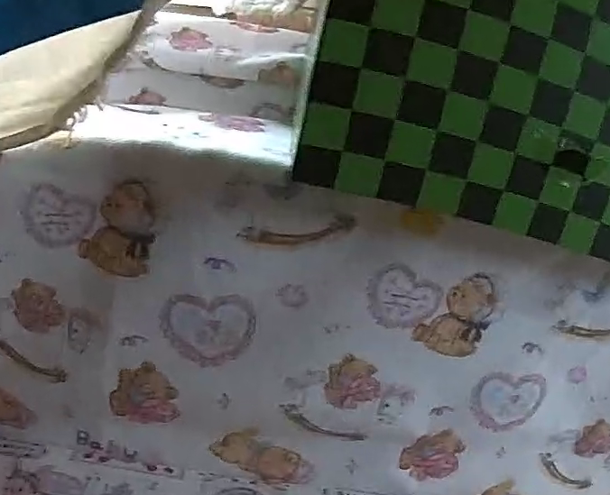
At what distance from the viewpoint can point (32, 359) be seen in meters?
0.210

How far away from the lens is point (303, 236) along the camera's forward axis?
198 mm

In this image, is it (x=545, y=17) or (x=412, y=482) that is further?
(x=412, y=482)

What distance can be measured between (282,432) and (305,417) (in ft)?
0.042

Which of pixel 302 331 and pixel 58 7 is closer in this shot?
pixel 58 7

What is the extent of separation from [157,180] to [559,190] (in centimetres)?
13.6

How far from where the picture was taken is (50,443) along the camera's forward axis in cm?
22.4

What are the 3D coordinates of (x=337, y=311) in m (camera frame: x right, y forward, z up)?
(0.012, 0.207, -0.024)

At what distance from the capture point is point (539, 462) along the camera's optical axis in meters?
0.240

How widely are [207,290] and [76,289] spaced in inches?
2.03

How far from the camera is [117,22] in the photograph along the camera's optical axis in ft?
0.599

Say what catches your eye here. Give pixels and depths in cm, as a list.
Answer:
- bear-print sheet [208,333]: 20.9 cm
- green checkered board [542,80]: 15.7 cm

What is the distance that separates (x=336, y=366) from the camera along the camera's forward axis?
0.215 m

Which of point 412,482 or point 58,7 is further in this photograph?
point 412,482

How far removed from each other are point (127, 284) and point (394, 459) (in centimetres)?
13.9

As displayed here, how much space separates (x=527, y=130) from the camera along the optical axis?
6.42 inches

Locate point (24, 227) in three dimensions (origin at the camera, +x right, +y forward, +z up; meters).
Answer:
(-0.104, 0.190, 0.012)

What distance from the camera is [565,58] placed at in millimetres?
154
